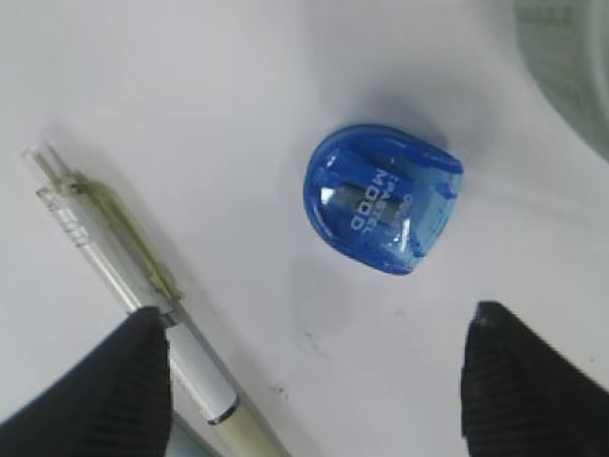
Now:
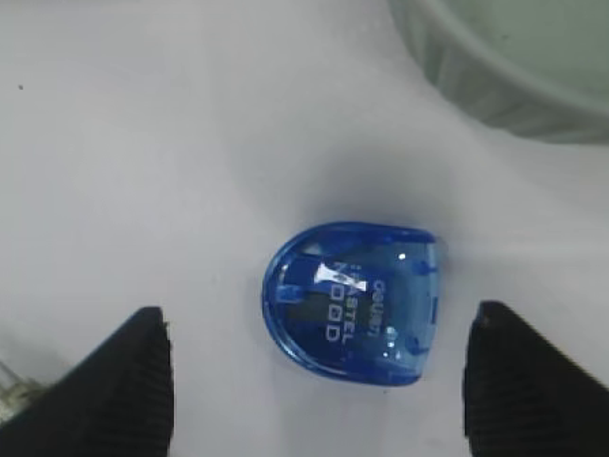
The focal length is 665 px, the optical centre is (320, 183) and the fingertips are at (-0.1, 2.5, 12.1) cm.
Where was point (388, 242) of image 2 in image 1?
[426, 165]
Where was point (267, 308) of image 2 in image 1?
[308, 185]
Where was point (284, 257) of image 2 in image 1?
[333, 147]
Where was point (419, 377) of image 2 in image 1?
[410, 272]
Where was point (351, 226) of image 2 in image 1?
[399, 140]
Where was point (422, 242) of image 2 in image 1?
[451, 172]
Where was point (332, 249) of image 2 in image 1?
[378, 154]
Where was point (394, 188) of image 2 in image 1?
[442, 112]
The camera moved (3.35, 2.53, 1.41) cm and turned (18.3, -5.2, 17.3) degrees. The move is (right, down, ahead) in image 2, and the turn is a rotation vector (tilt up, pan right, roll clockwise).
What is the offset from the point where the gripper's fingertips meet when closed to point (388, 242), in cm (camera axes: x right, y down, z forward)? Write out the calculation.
Match in image 1: (426, 165)
Lens distortion: small
Without the rotation = (426, 165) rotated by (-18.3, 5.2, -17.3) degrees = (516, 339)
Disparity in x = 516 - 388 = 128 px
Pixels from centre = 516 - 320 = 196 px
Depth = (focal length · move right - pixels from centre · move ahead) / disparity = (665 · 3.35 - 196 · 1.41) / 128 = (2227.75 - 276.36) / 128 = 1951.39 / 128 = 15.2 cm
Right of the camera = (x - centre x) · depth / focal length = (388 - 320) · 15.2 / 665 = 1.6 cm
Down from the camera = (y - centre y) · depth / focal length = (242 - 183) · 15.2 / 665 = 1.3 cm
From the fingertips = (right, down, depth) - fingertips = (1.6, 1.3, 15.2) - (-0.1, 2.5, 12.1) = (1.7, -1.2, 3.1) cm
Would the fingertips close on that exact spot? no
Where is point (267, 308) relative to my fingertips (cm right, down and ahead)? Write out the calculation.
Match in image 1: (308, 185)
Lens distortion: small
Without the rotation = (308, 185) rotated by (-18.3, 5.2, -17.3) degrees = (404, 396)
Disparity in x = 404 - 267 = 137 px
Pixels from centre = 404 - 320 = 84 px
Depth = (focal length · move right - pixels from centre · move ahead) / disparity = (665 · 3.35 - 84 · 1.41) / 137 = (2227.75 - 118.44) / 137 = 2109.31 / 137 = 15.4 cm
Right of the camera = (x - centre x) · depth / focal length = (267 - 320) · 15.4 / 665 = -1.2 cm
Down from the camera = (y - centre y) · depth / focal length = (308 - 183) · 15.4 / 665 = 2.9 cm
From the fingertips = (right, down, depth) - fingertips = (-1.2, 2.9, 15.4) - (-0.1, 2.5, 12.1) = (-1.1, 0.4, 3.3) cm
Would the fingertips close on that exact spot? no
